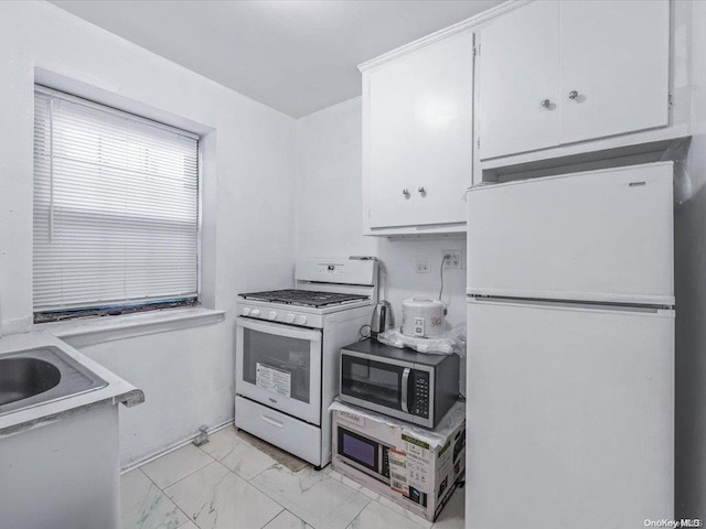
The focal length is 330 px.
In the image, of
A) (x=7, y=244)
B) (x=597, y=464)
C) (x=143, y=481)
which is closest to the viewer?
(x=597, y=464)

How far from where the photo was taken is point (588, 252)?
3.81 feet

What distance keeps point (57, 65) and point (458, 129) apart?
206cm

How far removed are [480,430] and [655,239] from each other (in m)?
0.94

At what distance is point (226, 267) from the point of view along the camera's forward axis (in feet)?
7.89

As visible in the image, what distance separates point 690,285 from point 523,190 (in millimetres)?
725

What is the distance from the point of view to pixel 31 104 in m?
1.56

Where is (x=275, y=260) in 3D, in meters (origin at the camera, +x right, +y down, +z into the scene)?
(-0.67, -0.03, 2.78)

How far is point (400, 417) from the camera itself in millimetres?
1678

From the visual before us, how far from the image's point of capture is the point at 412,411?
1.65m

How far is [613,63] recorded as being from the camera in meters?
1.31

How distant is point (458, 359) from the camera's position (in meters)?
1.92

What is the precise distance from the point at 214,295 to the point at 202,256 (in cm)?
34

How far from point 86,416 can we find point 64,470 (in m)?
0.14

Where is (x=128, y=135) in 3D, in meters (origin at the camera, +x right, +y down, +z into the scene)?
(-1.43, -0.83, 2.08)

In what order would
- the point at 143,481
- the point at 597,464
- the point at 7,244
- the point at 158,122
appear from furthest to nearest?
the point at 158,122, the point at 143,481, the point at 7,244, the point at 597,464

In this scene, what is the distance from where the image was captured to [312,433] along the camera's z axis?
1.93 metres

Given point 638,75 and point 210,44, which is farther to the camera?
point 210,44

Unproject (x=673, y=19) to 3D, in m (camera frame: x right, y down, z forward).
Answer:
(1.20, -0.92, 1.21)

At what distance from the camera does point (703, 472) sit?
1070mm

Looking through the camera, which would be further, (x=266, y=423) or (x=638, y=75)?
(x=266, y=423)

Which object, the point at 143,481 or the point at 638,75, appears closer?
the point at 638,75

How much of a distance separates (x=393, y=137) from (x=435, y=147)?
29cm
